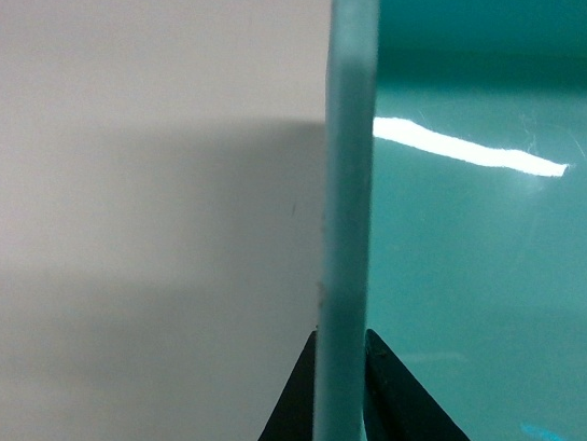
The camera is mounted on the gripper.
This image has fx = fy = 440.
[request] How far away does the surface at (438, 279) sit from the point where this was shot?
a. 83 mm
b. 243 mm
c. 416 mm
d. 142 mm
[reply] d
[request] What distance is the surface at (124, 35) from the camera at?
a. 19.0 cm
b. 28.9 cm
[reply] a
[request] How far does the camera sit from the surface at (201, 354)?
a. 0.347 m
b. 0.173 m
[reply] b
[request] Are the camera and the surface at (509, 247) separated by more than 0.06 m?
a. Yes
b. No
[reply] a
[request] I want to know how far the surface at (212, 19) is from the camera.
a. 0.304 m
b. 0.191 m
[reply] b
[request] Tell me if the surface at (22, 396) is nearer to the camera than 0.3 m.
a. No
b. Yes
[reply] b
